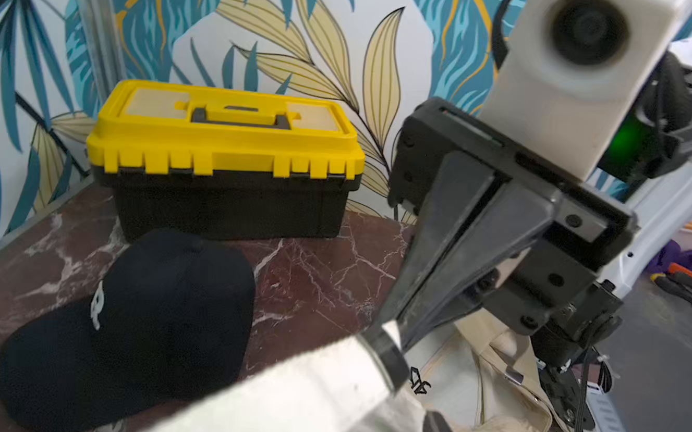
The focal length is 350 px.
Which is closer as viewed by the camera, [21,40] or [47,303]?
[47,303]

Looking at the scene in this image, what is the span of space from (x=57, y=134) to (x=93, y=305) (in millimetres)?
378

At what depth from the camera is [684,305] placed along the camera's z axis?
636 mm

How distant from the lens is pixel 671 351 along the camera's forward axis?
54.1 centimetres

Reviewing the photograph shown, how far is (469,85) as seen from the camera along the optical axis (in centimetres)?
61.5

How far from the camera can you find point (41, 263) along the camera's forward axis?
18.68 inches

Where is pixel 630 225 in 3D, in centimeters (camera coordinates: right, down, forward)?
(11.0, 0.3, 13.1)

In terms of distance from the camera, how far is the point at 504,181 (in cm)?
13.8

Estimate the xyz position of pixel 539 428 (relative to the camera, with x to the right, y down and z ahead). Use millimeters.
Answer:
(224, 229, 387)

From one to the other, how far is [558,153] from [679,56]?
0.663ft

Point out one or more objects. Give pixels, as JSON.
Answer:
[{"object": "blurred strap", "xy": [237, 430]}]

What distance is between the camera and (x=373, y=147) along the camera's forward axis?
693 millimetres

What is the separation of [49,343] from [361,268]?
0.393 metres

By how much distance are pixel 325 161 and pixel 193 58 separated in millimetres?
336

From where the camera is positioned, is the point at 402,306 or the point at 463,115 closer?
the point at 402,306

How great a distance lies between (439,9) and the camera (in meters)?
0.561

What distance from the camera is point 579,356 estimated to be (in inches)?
18.15

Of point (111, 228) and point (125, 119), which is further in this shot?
point (111, 228)
